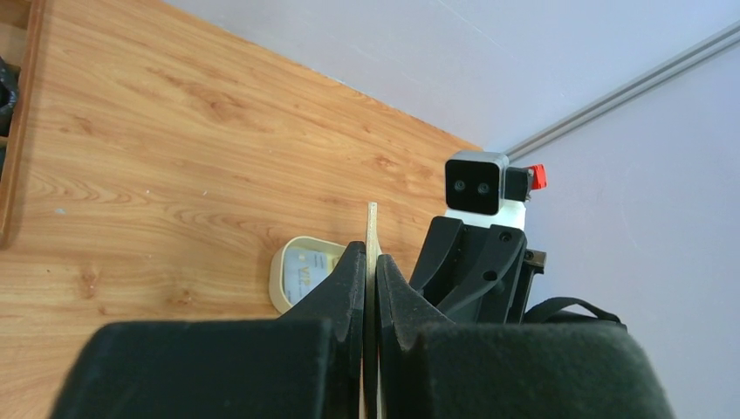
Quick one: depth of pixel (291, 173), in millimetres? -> ~580 millimetres
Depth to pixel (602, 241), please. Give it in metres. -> ~0.811 metres
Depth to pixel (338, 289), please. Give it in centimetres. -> ~10.2 centimetres
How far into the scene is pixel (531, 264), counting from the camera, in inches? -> ~9.5 inches
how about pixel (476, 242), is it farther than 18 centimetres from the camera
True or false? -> true
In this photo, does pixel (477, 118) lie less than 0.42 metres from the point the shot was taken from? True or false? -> false
